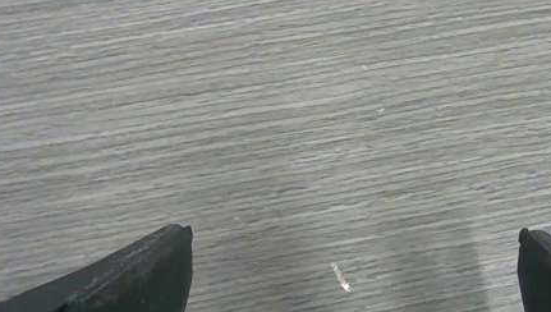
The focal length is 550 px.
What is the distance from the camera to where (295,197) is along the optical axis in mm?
191

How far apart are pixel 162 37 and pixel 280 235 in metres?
0.091

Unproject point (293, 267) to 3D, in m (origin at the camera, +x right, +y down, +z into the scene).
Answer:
(0.006, 0.037, 0.182)

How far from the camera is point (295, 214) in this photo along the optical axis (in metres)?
0.189

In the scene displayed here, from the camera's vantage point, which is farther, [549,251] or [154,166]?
[154,166]

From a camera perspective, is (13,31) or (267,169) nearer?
(267,169)

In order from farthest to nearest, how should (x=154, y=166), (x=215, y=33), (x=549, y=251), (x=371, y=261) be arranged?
(x=215, y=33) > (x=154, y=166) > (x=371, y=261) > (x=549, y=251)

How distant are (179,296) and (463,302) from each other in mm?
90

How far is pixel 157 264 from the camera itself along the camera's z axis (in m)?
0.128

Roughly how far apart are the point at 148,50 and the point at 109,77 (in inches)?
0.69

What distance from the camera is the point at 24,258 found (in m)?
0.192

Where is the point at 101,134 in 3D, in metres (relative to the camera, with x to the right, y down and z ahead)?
(-0.060, -0.007, 0.207)

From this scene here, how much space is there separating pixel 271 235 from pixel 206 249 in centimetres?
2.2

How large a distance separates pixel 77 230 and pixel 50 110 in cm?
4.8

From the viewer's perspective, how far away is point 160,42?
0.221 meters

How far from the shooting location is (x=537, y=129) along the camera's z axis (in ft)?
0.633

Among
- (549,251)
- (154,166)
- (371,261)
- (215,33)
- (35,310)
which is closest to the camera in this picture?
(35,310)

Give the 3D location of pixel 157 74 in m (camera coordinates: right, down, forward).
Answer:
(-0.042, -0.030, 0.216)

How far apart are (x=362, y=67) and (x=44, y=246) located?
12.6cm

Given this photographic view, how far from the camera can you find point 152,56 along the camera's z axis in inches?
8.62

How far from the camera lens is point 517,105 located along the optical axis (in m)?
0.198

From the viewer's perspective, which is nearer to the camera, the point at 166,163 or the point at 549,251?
the point at 549,251

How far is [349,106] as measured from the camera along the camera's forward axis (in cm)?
20.4
